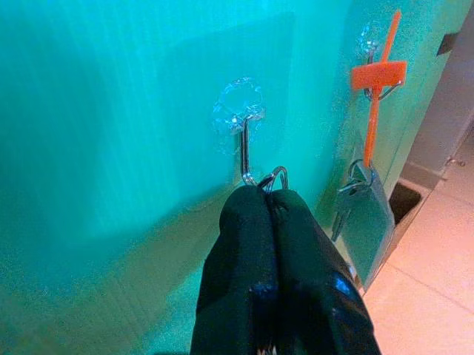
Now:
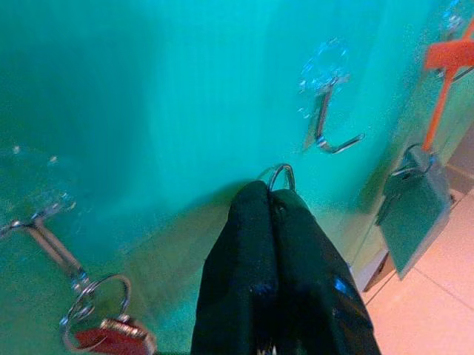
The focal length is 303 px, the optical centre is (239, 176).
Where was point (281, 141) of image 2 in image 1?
[212, 181]
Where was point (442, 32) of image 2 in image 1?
[360, 56]
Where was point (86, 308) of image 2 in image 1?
out of view
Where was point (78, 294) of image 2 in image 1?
out of view
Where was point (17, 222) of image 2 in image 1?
out of view
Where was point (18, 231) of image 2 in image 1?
out of view
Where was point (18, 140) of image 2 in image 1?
out of view
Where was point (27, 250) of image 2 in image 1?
out of view
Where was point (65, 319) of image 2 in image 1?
out of view
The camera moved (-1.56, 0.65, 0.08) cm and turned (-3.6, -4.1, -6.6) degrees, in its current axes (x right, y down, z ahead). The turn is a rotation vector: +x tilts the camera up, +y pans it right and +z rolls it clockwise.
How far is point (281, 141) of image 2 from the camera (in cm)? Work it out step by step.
Same point in image 1: (212, 181)
Lens distortion: small
Without the rotation = (212, 181) rotated by (3.6, 4.1, 6.6) degrees = (234, 160)
Shift in x = 234 - 281 = -47 px
Pixels from centre = 234 - 239 = -5 px
Depth = (focal length * move right - pixels from centre * move ahead) / shift = (303 * (-1.56) - (-5) * 0.08) / (-47) = (-472.68 - (-0.4)) / (-47) = -472.28 / (-47) = 10.0 cm
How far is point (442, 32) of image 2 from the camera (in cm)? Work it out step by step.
Same point in image 1: (360, 56)
Lens distortion: small
Without the rotation = (360, 56) rotated by (3.6, 4.1, 6.6) degrees = (405, 46)
Shift in x = 405 - 442 = -37 px
Pixels from centre = 405 - 239 = 166 px
Depth = (focal length * move right - pixels from centre * move ahead) / shift = (303 * (-1.56) - 166 * 0.08) / (-37) = (-472.68 - 13.28) / (-37) = -485.96 / (-37) = 13.1 cm
